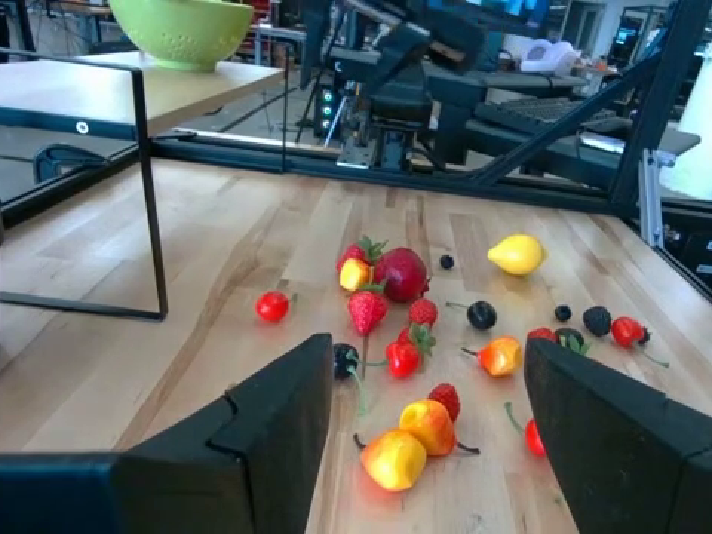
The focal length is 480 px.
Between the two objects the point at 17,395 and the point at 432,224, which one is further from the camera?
the point at 432,224

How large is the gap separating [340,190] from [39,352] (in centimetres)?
41.7

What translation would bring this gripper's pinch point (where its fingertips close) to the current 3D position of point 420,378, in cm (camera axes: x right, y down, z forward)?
(3.2, 6.5, 25.2)

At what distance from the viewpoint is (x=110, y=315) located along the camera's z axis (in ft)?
1.282

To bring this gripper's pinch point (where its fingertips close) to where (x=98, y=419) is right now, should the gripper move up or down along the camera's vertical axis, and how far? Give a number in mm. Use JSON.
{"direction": "down", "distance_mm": 72}

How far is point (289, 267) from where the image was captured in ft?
1.584

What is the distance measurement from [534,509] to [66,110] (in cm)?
41.8

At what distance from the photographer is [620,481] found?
0.223ft

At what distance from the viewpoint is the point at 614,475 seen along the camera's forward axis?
0.069m

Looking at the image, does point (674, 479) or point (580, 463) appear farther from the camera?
point (580, 463)

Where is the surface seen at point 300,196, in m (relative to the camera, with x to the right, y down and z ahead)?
(-0.072, -0.092, 0.636)

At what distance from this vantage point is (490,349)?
1.222 feet

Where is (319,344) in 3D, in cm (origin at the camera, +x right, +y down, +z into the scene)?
(-0.7, 1.6, 10.0)

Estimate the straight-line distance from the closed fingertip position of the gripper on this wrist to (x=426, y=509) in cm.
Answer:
19.7

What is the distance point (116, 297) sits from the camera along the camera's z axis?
41.1 centimetres

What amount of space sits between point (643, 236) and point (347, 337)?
0.511 meters

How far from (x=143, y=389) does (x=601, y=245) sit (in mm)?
556

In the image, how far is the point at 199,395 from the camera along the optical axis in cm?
32.2

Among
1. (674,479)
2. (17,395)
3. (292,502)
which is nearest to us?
(674,479)

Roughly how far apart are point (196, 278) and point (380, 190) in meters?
0.331

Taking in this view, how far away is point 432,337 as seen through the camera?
38.7 cm

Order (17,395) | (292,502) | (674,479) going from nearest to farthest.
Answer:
(674,479) < (292,502) < (17,395)

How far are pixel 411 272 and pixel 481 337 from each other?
0.084 m

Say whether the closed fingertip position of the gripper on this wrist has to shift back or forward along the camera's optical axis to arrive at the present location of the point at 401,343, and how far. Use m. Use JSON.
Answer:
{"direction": "forward", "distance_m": 0.259}

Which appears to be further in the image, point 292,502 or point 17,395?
point 17,395

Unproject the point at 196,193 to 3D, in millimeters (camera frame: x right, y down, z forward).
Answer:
(-197, -91, 612)

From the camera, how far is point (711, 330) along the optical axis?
459 mm
